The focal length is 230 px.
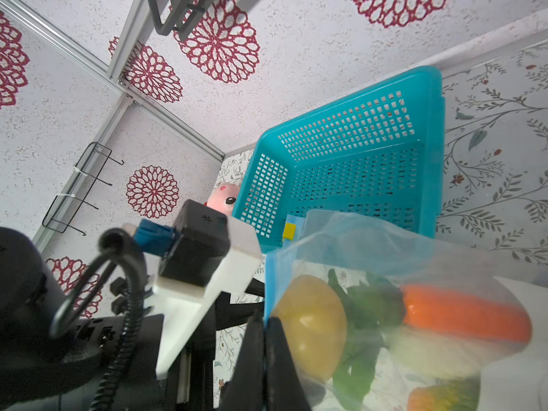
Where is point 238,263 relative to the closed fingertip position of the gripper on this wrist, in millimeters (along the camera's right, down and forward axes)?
(-13, -21, 21)

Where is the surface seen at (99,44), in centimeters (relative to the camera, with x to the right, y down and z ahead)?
(-47.8, -41.2, 60.0)

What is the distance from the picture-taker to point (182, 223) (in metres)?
0.109

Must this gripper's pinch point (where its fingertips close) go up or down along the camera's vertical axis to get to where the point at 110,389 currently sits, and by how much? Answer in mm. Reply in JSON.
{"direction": "down", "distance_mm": 47}

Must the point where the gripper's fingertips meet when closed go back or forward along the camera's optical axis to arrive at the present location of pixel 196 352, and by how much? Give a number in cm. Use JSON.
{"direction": "forward", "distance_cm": 5.0}

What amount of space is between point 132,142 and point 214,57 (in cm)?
39.9

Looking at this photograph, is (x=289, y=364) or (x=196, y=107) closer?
(x=289, y=364)

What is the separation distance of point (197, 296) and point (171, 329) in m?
0.041

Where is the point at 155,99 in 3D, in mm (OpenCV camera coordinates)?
(-396, -333, 745)

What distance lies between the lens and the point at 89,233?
647mm

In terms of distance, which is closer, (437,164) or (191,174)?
(437,164)

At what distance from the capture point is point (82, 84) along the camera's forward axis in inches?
25.47

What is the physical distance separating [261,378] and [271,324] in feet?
0.058

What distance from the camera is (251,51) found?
20.03 inches

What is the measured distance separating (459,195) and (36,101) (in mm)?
948

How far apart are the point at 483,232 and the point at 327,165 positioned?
10.85 inches

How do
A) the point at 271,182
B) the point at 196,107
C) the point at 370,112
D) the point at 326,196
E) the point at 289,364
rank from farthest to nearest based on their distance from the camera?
1. the point at 196,107
2. the point at 271,182
3. the point at 326,196
4. the point at 370,112
5. the point at 289,364

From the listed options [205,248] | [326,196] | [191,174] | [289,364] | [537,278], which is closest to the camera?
[289,364]

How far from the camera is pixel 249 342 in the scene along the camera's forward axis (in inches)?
3.05

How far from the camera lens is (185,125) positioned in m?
0.832

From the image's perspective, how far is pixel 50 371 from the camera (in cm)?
11.1

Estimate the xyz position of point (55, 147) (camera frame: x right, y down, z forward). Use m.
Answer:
(-0.601, -0.150, 0.604)

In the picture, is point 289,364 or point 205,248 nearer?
point 289,364

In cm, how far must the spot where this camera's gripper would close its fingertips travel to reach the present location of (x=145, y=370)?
9.2

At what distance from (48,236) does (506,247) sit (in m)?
0.899

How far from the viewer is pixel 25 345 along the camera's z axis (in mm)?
96

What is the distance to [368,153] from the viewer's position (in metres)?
0.439
